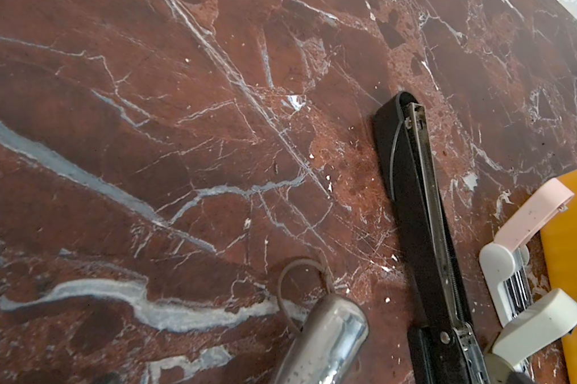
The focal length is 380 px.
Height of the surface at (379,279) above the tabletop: 0.0 centimetres
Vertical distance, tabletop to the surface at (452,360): 2.3 centimetres
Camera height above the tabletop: 17.1 centimetres
